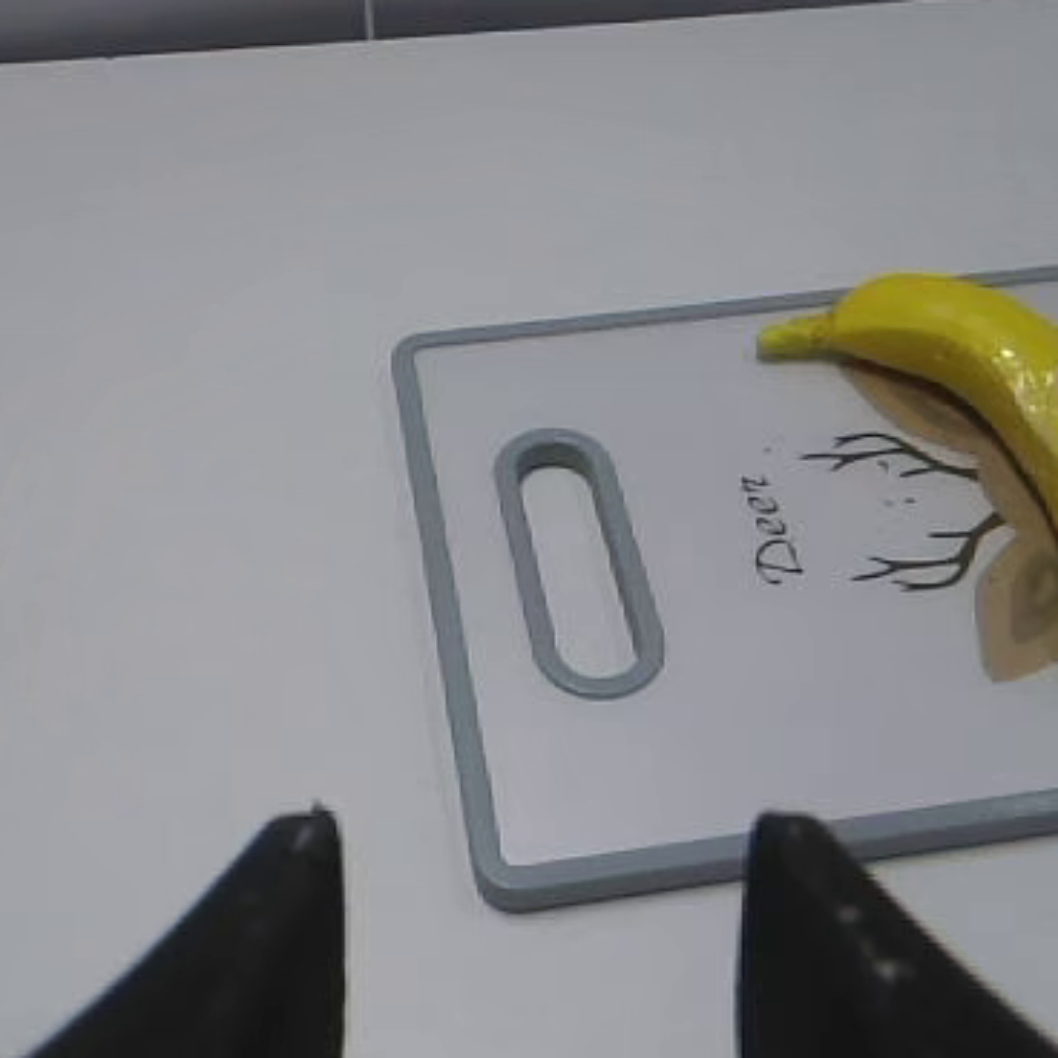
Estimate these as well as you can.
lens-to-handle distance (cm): 47.7
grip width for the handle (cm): 4.0
